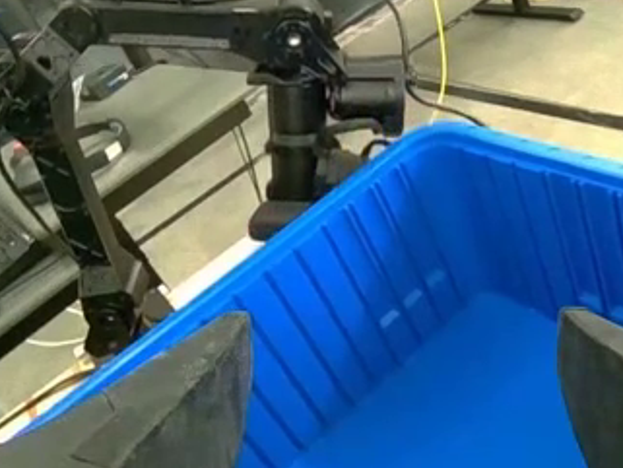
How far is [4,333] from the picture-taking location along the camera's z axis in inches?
37.47

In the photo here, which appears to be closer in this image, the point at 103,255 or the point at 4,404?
the point at 103,255

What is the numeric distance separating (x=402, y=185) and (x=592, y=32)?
9.532ft

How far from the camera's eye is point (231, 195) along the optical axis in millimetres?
3134

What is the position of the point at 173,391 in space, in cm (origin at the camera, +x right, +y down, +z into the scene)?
(-1.6, 1.9, 7.5)

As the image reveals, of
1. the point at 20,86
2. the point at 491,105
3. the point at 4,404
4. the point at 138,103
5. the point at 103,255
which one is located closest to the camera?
the point at 20,86

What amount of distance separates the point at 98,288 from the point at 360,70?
0.370 m

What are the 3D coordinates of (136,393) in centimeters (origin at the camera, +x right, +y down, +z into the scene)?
(-2.0, 1.9, 7.5)

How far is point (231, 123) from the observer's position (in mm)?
1092

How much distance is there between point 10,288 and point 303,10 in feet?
2.313

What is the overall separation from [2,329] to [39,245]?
156 millimetres

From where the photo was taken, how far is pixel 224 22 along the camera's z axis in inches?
22.84

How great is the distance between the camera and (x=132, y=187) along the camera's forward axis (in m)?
1.015

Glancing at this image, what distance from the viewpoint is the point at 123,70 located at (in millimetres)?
1518

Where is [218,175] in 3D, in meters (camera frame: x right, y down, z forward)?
(-0.485, -0.309, 3.366)

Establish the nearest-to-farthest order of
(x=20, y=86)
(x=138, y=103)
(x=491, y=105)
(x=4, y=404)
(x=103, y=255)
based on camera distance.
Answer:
1. (x=20, y=86)
2. (x=103, y=255)
3. (x=4, y=404)
4. (x=138, y=103)
5. (x=491, y=105)

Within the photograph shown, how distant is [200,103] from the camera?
1.130 m

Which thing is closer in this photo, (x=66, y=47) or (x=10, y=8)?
(x=66, y=47)

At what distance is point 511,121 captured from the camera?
8.513 feet

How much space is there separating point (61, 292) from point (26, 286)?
0.216ft

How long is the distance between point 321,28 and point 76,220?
320 millimetres

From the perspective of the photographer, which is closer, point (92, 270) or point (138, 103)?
point (92, 270)

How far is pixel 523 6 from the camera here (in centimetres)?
330.7
